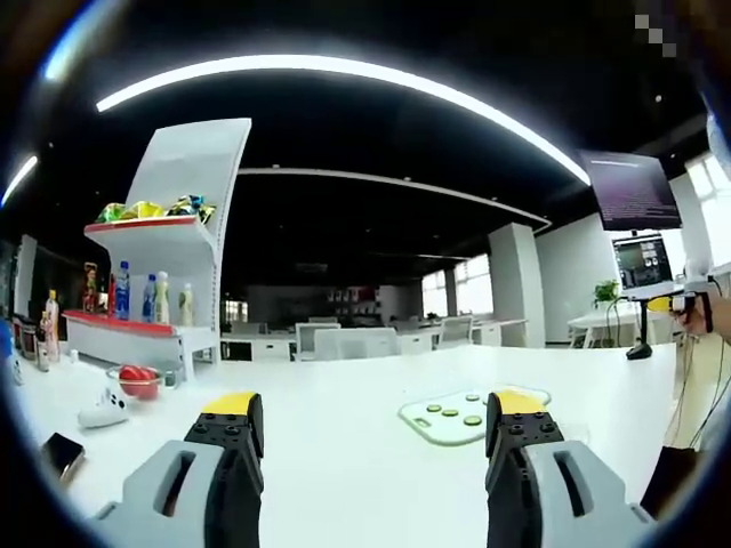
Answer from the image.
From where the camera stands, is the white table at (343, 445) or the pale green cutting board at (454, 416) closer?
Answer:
the white table
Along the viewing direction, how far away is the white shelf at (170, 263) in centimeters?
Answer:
78.2 centimetres
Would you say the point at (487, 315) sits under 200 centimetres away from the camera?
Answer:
no
